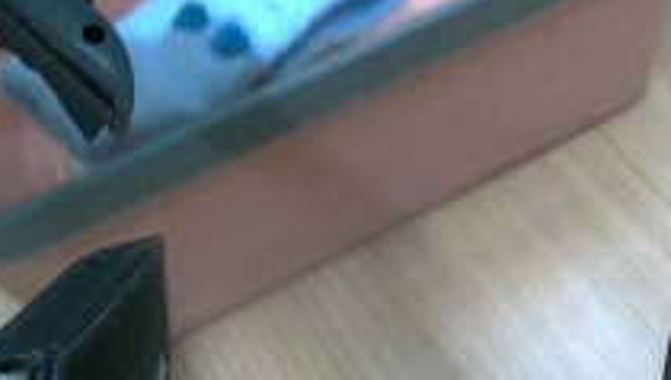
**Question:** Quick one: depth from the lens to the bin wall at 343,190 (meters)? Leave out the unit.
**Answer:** 0.224

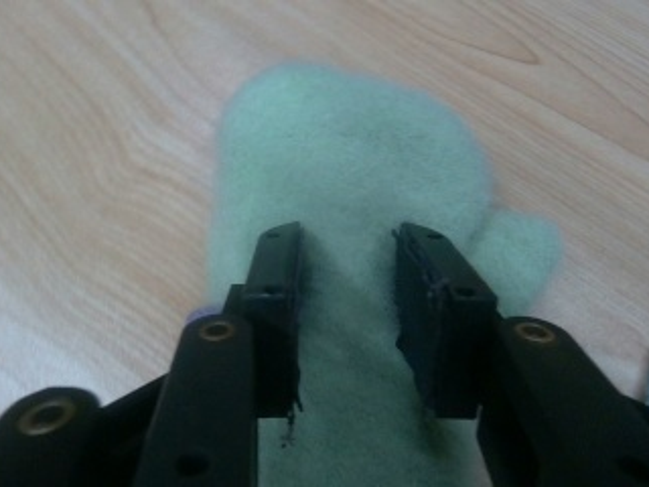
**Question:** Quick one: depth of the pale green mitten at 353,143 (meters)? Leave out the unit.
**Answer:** 0.109

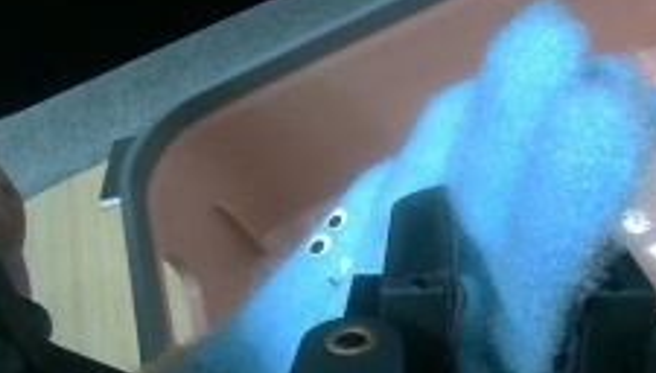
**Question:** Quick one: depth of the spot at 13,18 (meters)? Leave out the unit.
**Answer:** 1.241

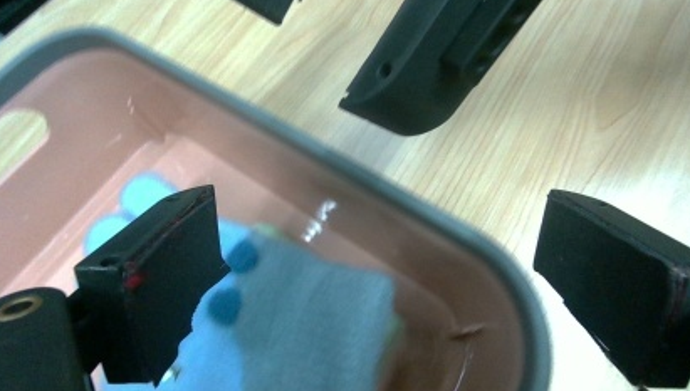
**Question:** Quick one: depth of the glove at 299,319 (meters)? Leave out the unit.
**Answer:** 0.130

